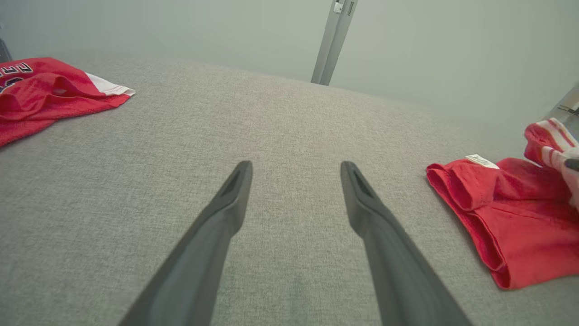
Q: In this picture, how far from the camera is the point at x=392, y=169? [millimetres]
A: I'd say 246 millimetres.
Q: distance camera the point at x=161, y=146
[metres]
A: Roughly 0.20 metres from the viewpoint.
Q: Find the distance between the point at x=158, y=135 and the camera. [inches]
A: About 8 inches from the camera.
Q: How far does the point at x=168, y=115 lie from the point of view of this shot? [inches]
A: That's 9 inches.
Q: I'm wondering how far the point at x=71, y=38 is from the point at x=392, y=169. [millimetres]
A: Roughly 832 millimetres.
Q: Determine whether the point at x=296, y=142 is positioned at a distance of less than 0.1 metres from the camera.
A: no
